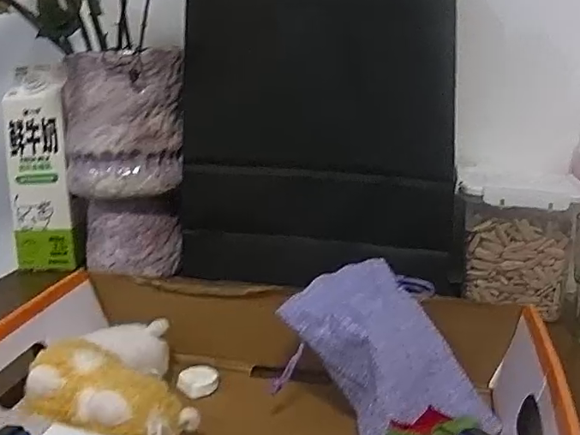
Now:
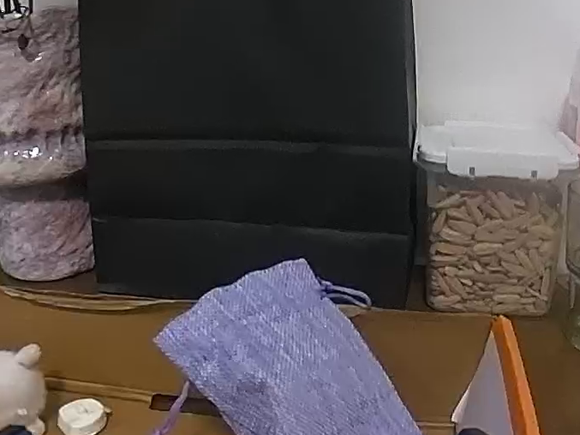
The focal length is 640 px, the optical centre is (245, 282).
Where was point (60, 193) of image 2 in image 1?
[153, 207]
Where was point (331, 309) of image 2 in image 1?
[406, 295]
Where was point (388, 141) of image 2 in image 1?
[437, 177]
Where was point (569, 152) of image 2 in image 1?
[577, 190]
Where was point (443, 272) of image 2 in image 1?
[476, 284]
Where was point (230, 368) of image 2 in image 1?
[339, 330]
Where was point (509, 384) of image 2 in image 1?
[537, 345]
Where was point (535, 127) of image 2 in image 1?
[550, 171]
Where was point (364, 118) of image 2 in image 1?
[419, 158]
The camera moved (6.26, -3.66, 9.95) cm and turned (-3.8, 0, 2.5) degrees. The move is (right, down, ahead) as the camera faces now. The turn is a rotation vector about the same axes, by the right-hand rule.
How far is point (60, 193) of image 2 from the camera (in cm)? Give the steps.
In image 1: (153, 207)
Lens distortion: too large to triangulate
Depth by eye ≈ 54.0 cm
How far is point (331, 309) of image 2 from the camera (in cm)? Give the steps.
In image 1: (406, 295)
Lens distortion: small
Corrected for the turn = (406, 295) rotated by (3.8, 0, -2.5) degrees = (406, 245)
Shift in x = 406 - 331 = 75 px
Pixels from centre = 406 - 245 = 161 px
Depth = (focal length × move right - pixels from centre × move ahead) / shift = (640 × 6.26 - 161 × 9.95) / 75 = (4006.4 - 1601.95) / 75 = 2404.45 / 75 = 32.1 cm
